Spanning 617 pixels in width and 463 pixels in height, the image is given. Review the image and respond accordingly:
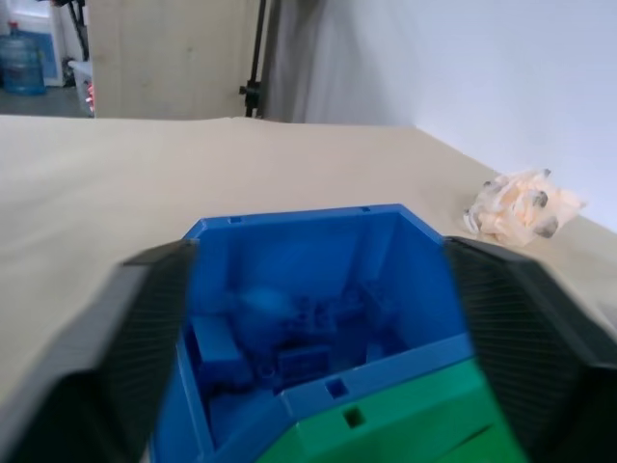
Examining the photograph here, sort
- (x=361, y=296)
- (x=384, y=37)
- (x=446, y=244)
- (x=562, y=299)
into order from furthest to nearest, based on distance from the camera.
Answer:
(x=384, y=37)
(x=361, y=296)
(x=446, y=244)
(x=562, y=299)

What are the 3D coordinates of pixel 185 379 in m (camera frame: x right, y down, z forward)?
(-0.048, 0.061, 0.156)

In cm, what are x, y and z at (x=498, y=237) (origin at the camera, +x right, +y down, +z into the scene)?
(21.3, 0.8, 41.4)

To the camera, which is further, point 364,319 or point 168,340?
point 364,319

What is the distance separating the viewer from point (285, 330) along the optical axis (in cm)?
23.8

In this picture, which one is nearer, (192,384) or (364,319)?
(192,384)

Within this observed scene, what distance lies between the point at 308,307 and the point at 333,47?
0.944 metres

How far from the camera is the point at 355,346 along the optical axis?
0.247m

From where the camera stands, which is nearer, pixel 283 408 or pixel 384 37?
pixel 283 408

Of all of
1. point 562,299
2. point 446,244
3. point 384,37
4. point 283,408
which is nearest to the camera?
point 562,299

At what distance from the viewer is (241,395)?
0.663 feet

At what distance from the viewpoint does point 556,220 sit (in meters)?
0.385

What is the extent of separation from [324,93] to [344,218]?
3.012 ft

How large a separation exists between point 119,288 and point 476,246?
0.250 ft

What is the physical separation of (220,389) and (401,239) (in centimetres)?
14.6

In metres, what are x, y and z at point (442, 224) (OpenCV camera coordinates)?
(0.162, -0.007, 0.441)

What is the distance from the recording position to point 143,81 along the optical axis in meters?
0.989

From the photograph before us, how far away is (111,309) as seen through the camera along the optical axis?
63 mm

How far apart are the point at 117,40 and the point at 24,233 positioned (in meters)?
0.789

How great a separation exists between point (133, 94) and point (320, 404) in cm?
106.4

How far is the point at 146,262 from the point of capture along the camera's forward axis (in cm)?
7.6

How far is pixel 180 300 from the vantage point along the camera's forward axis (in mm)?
87

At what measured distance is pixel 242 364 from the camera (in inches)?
7.75
